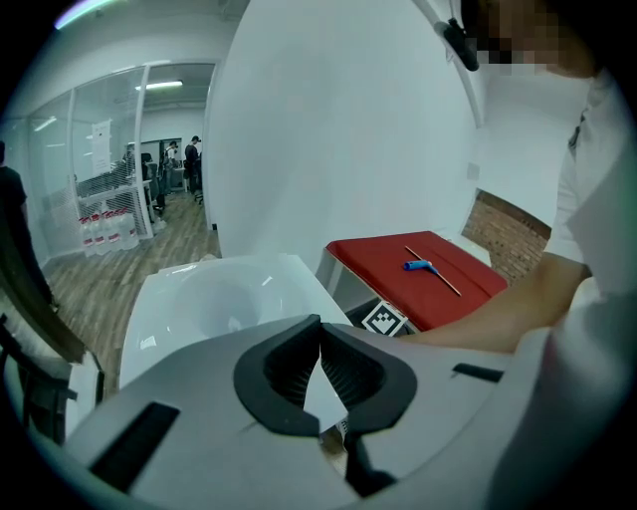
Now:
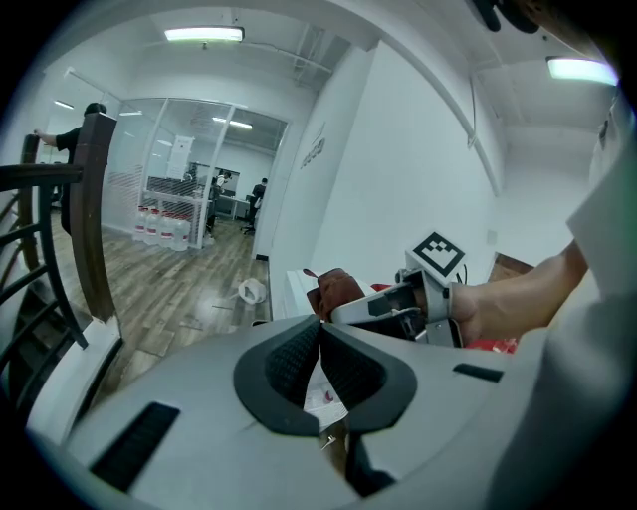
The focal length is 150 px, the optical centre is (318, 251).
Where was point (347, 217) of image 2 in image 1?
[257, 153]
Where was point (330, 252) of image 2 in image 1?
[244, 215]
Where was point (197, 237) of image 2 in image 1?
[145, 226]
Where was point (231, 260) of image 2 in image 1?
[186, 239]
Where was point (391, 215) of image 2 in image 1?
[339, 139]
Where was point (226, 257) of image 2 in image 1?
[180, 238]
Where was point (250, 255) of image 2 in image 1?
[206, 227]
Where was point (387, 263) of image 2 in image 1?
[345, 213]
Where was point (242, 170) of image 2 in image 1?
[183, 134]
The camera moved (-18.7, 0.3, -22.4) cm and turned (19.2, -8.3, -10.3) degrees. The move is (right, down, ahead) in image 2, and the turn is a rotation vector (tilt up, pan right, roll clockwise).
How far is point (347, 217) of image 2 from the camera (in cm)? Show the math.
Match in image 1: (257, 153)
Lens distortion: too large to triangulate
Depth by eye ≈ 62.2 cm
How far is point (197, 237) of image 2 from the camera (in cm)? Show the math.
Match in image 1: (145, 226)
Lens distortion: too large to triangulate
Depth by eye ≈ 205.5 cm
